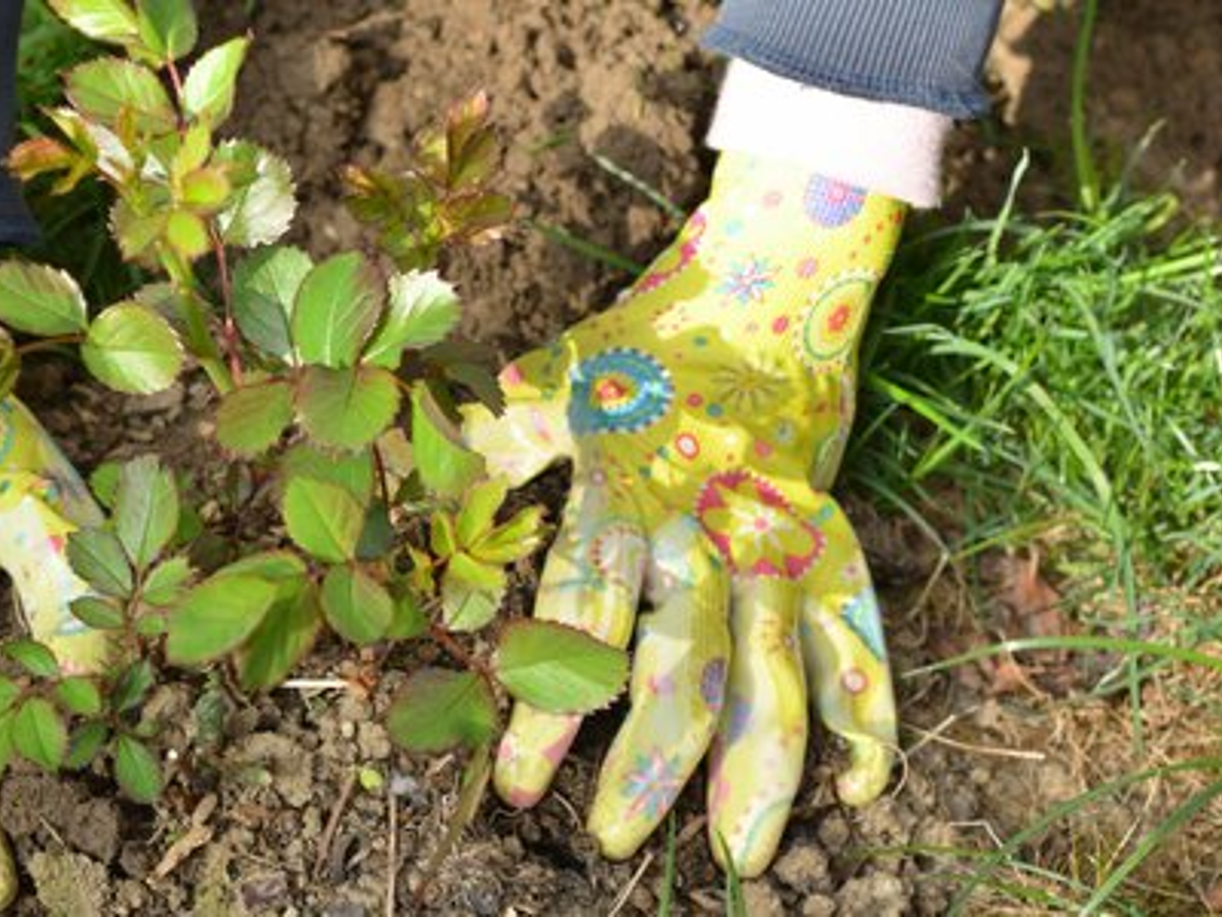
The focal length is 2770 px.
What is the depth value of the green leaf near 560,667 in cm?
Approximately 73.9 cm
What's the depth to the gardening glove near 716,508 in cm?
Approximately 89.0 cm
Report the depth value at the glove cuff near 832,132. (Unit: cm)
Approximately 91.2 cm
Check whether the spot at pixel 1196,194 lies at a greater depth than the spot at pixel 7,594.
Yes
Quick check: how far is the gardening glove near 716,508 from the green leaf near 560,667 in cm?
Approximately 16.6 cm
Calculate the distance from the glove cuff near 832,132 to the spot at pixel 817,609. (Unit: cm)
Approximately 15.8 cm
